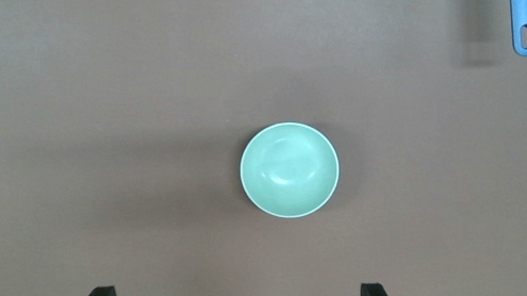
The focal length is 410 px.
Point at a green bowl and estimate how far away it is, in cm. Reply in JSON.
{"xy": [289, 162], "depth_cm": 60.7}
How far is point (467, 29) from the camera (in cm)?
56.7
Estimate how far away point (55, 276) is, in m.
0.668
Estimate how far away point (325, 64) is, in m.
0.586
